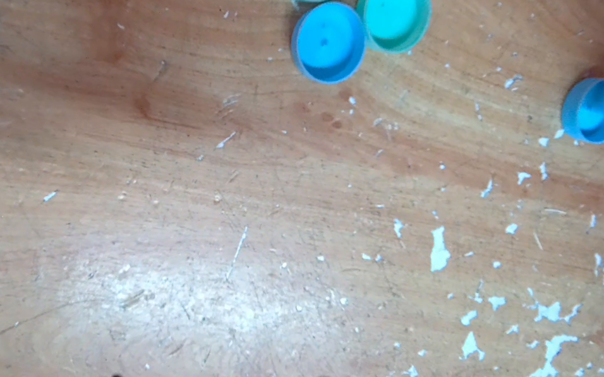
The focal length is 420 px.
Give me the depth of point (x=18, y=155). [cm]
About 12.9 centimetres.
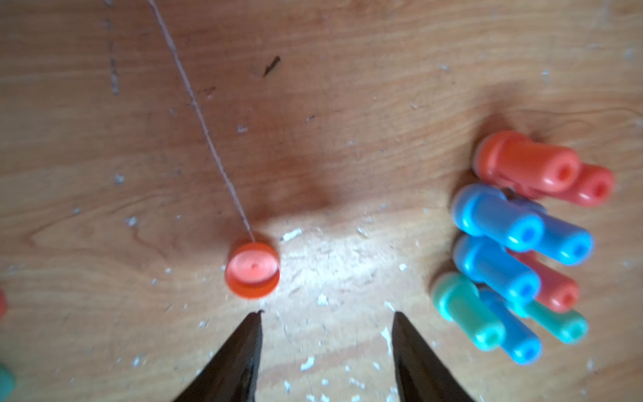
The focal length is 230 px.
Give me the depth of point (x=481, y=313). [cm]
About 11.7 centimetres.
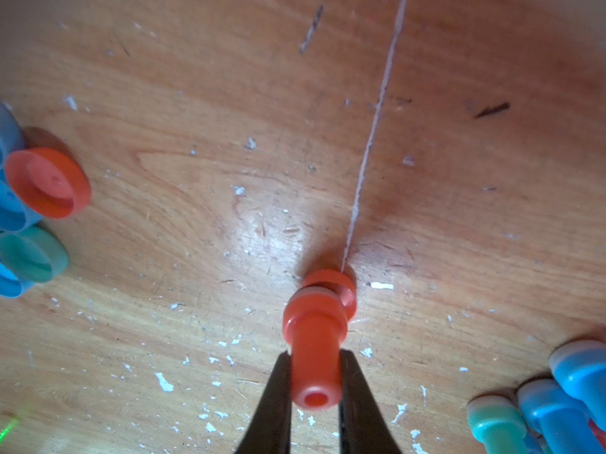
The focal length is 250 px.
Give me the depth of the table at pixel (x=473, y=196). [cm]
About 8.7 centimetres.
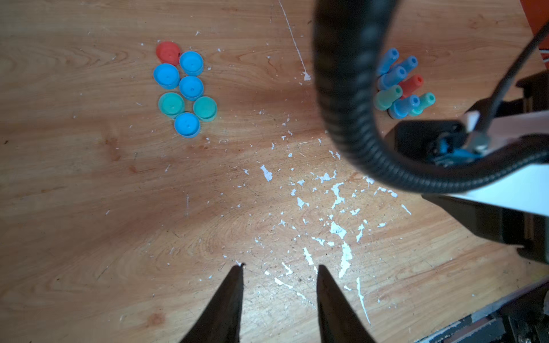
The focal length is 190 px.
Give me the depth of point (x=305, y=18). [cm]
About 28.5 centimetres.
